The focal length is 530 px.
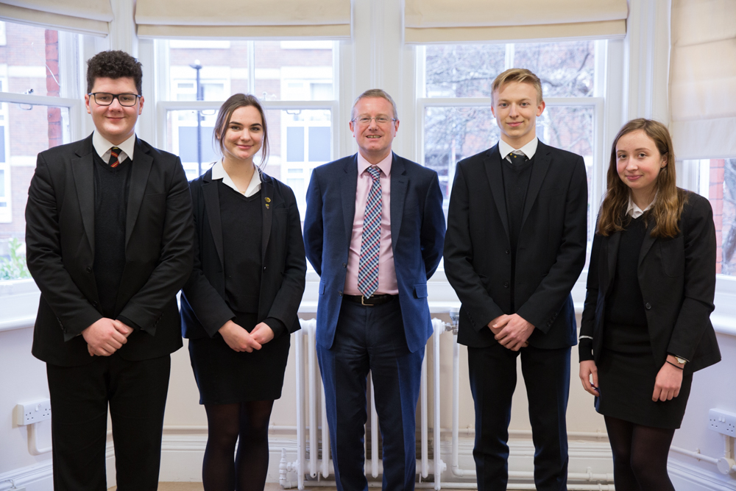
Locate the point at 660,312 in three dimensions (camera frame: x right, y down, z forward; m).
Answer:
(0.93, 0.21, 1.69)

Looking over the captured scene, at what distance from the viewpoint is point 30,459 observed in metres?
2.53

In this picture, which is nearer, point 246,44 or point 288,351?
point 288,351

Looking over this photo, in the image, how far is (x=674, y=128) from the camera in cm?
263

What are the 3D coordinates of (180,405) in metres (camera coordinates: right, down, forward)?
(-1.01, 0.86, 2.88)

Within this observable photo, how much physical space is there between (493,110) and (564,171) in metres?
0.35

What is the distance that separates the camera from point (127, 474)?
181cm

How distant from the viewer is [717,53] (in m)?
2.51

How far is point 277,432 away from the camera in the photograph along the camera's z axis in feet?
9.41

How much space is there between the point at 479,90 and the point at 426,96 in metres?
0.29

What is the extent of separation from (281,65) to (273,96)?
0.18 m

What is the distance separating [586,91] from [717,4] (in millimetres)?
670

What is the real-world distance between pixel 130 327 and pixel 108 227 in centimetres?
33

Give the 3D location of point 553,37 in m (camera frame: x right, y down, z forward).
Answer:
(0.93, -1.05, 2.69)

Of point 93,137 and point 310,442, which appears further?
point 310,442

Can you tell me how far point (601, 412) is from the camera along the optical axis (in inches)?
71.8

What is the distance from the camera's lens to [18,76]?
2.69m

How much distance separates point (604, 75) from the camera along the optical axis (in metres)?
2.85

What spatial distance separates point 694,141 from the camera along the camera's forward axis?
101 inches

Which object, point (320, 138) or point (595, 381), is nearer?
point (595, 381)

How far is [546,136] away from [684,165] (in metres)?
0.69
